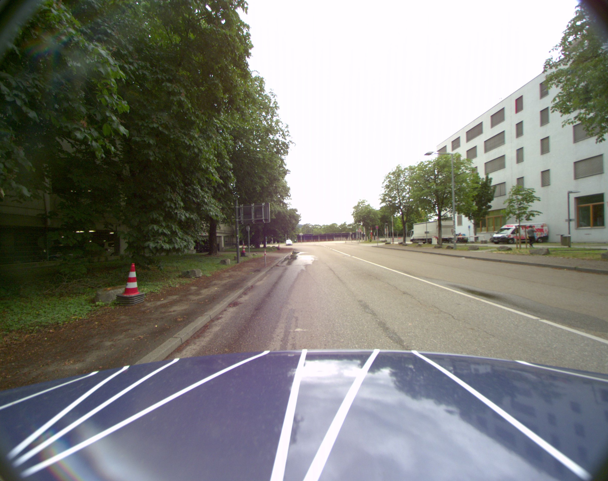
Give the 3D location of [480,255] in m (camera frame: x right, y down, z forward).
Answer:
(11.69, 0.82, 14.21)

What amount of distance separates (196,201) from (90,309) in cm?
469

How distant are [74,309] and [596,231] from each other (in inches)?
1517

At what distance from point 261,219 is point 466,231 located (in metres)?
40.4

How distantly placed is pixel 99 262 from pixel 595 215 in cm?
4521

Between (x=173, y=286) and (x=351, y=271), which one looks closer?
(x=173, y=286)

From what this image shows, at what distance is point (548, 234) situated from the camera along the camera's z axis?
25.8 m

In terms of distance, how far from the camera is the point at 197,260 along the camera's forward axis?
1486 centimetres

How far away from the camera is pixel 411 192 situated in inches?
1002

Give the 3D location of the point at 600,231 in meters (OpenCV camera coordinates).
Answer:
(29.44, -1.10, 21.28)

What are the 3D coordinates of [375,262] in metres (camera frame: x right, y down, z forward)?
(4.66, 1.29, 14.16)

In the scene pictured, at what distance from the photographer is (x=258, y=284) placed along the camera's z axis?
845cm

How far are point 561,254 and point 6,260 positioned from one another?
33099 mm

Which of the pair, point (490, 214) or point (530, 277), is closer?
point (530, 277)

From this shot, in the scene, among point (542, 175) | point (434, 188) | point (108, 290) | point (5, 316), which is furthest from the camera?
point (542, 175)

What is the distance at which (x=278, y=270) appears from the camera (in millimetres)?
12550

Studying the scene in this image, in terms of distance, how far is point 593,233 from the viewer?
21845mm

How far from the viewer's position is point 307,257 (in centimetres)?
2106

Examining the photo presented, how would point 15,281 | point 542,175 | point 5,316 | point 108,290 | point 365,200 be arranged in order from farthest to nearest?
point 365,200, point 542,175, point 15,281, point 108,290, point 5,316

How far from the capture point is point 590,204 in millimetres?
22089

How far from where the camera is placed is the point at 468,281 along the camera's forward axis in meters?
7.64

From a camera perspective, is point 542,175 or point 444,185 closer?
point 444,185

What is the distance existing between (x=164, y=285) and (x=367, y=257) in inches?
547
